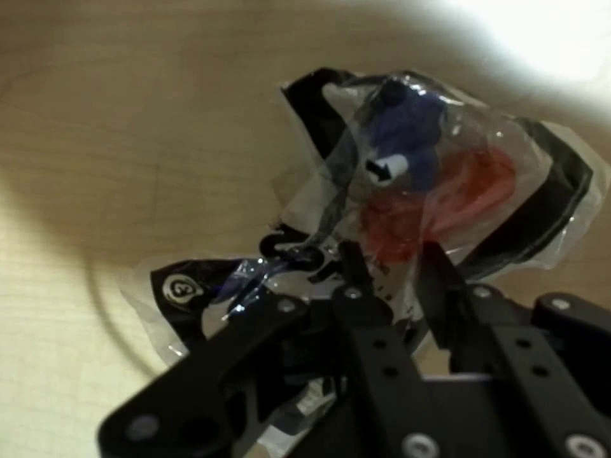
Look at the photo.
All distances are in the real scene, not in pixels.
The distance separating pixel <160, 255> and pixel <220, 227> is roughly 3.5 cm.
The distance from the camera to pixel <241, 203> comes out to 21.8 cm.
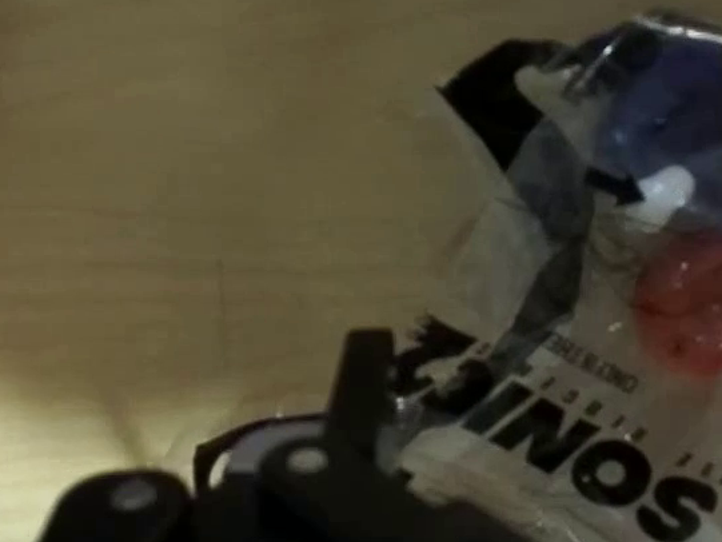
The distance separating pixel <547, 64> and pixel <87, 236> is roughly 13.2 cm.
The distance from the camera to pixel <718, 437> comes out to 17.1 cm.
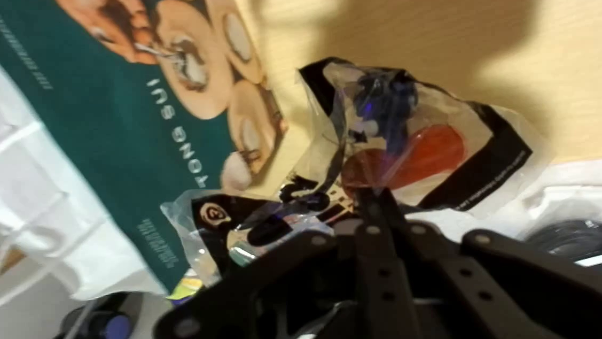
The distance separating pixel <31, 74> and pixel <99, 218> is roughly 17.9 cm.
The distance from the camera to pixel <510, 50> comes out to 36.1 cm.
